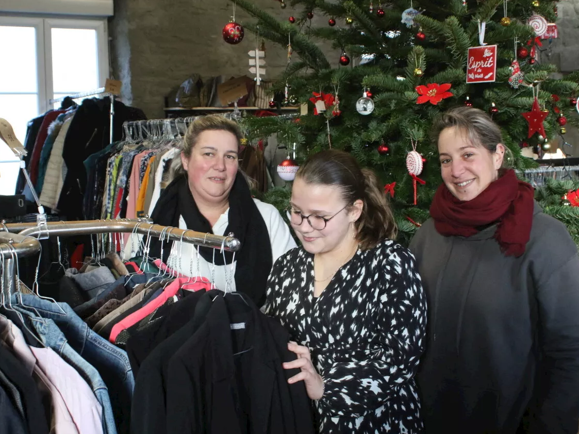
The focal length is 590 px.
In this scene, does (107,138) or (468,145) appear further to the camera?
(107,138)

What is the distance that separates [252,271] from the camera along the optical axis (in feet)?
6.51

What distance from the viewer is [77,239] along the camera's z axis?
14.9ft

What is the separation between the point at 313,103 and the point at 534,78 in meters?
0.93

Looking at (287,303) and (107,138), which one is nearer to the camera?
(287,303)

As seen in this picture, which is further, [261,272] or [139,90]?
[139,90]

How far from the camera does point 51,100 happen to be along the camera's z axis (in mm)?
5466

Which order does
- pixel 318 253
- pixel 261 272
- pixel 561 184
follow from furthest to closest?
pixel 561 184 → pixel 261 272 → pixel 318 253

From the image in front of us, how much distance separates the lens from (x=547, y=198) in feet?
8.69

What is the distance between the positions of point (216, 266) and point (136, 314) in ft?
2.20

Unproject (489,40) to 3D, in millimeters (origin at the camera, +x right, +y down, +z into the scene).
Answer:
(761, -674, 2255)

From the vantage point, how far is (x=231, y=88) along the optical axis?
3786mm

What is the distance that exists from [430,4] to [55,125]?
326 cm

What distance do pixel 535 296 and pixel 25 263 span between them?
2530 millimetres

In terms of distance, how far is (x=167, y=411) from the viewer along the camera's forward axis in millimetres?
1109

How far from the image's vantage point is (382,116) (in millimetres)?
2482

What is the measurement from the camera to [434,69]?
255cm

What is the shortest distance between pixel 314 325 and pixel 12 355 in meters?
0.75

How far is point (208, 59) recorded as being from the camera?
6.23 meters

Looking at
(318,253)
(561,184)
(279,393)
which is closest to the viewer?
(279,393)

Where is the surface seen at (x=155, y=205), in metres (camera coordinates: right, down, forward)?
(-0.50, -0.04, 2.19)

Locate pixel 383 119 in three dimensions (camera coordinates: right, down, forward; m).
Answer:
(0.40, -0.42, 2.52)

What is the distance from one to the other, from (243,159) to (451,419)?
2227 mm
